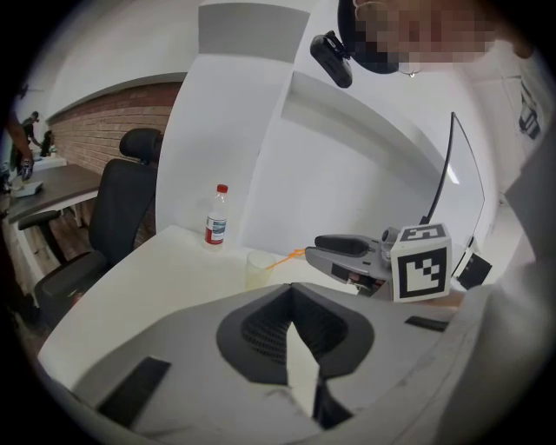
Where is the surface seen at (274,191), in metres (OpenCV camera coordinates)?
(-0.031, -0.123, 0.571)

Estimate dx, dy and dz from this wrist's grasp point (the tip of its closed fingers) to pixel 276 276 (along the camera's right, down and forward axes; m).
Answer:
(-0.021, 0.119, 0.264)

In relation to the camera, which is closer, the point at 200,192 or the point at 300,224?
the point at 200,192

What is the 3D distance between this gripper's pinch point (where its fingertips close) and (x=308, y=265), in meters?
0.39

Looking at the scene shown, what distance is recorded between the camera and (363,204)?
618 millimetres

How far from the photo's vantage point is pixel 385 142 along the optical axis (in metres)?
0.51

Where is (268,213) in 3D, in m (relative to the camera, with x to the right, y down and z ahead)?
(-0.057, -0.028, 0.605)

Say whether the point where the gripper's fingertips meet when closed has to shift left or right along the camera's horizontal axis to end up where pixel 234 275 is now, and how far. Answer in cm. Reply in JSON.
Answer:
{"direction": "left", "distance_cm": 13.6}

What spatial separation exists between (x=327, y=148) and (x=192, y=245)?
2.106 feet

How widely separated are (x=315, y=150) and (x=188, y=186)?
1.701 ft

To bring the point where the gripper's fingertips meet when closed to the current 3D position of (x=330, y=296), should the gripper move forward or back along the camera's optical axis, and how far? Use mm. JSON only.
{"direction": "back", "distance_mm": 34}

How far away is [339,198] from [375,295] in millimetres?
548

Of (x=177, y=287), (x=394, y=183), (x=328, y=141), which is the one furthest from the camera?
(x=394, y=183)

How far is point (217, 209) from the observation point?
1.187ft

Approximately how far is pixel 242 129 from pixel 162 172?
32.7cm

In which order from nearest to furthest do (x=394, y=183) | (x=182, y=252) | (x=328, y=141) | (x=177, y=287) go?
(x=177, y=287) → (x=182, y=252) → (x=328, y=141) → (x=394, y=183)

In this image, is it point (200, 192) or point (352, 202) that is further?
point (352, 202)

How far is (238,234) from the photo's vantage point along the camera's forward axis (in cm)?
44.8

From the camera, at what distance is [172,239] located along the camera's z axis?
0.34 m

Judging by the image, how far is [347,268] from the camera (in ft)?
0.44

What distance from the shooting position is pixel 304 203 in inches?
23.60

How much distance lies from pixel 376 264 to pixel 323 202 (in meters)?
0.50

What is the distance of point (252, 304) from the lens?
0.07 m

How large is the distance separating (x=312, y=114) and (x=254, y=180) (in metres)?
0.39

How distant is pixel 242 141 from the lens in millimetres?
350

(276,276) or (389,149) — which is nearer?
(276,276)

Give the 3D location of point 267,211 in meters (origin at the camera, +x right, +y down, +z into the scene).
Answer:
(-0.065, -0.036, 0.601)
